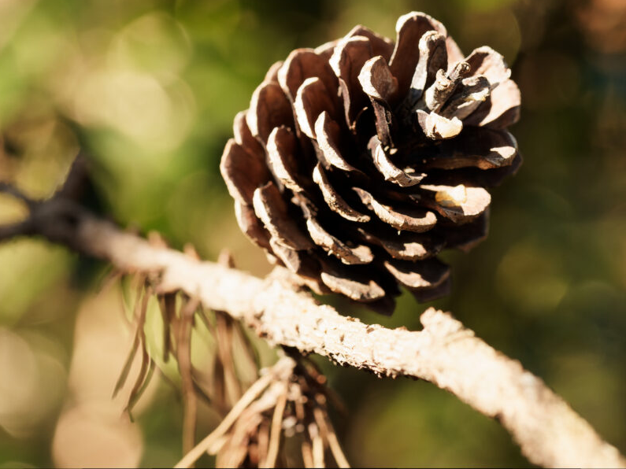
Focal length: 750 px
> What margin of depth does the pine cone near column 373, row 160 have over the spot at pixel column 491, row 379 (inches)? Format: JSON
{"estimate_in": 1.2}
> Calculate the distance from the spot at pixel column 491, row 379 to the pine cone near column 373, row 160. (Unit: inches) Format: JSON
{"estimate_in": 1.6}
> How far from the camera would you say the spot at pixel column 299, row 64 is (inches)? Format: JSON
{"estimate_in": 4.5}
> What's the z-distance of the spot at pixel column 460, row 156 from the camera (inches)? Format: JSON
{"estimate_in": 4.4}
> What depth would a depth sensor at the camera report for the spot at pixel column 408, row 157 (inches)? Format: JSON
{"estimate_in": 4.6}
